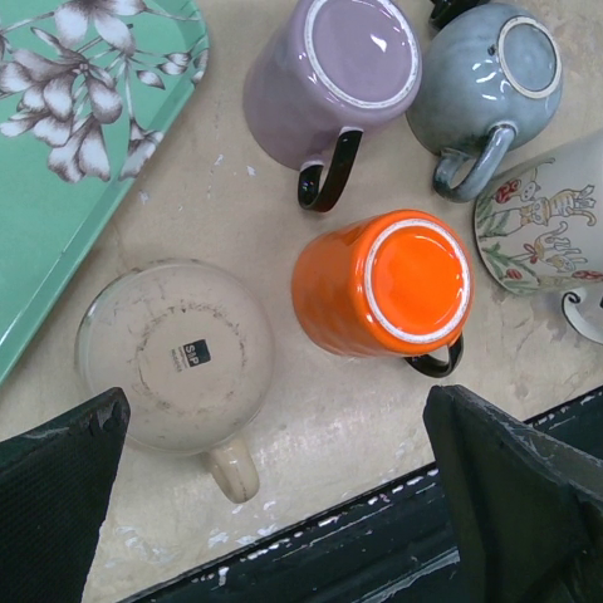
Someone sees this photo reflected in a mirror. Which half, left or right, should they look at to find the beige mug @ column 176, row 356?
Options: right | left
right

Would choosing the orange mug @ column 386, row 283 be an error if the request was for whichever of the orange mug @ column 386, row 283 and the beige mug @ column 176, row 356 is further left in the image?
Options: yes | no
yes

